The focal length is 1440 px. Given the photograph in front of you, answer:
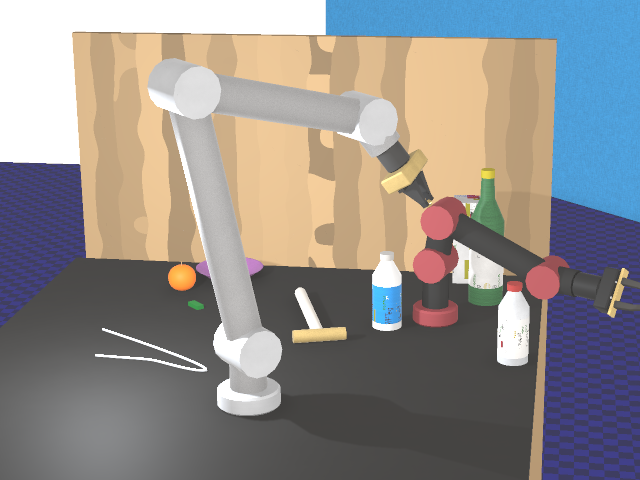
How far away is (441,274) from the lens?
3025 millimetres

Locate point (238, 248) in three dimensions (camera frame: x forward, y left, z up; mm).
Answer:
(2557, 144, -15)

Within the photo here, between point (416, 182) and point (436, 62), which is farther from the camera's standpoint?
point (436, 62)

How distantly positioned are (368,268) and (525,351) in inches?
30.38

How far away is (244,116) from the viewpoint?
254.1 centimetres

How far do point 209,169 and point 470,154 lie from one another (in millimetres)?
1094

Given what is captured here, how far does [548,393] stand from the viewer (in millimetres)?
4799

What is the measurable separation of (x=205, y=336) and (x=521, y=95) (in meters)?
0.952

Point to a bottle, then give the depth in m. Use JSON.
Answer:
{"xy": [479, 265], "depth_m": 3.166}

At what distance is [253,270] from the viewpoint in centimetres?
341.7

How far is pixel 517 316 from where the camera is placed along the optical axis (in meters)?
2.822

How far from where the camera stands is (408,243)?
3.518 m

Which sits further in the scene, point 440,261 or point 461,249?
point 461,249

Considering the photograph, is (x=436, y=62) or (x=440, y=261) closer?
(x=440, y=261)

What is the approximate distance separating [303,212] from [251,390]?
3.154ft

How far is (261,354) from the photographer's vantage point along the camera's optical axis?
2.618 metres

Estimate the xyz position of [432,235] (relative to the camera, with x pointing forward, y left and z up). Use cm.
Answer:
(301.0, -23.4, 0.9)

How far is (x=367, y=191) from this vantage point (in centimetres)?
349.7
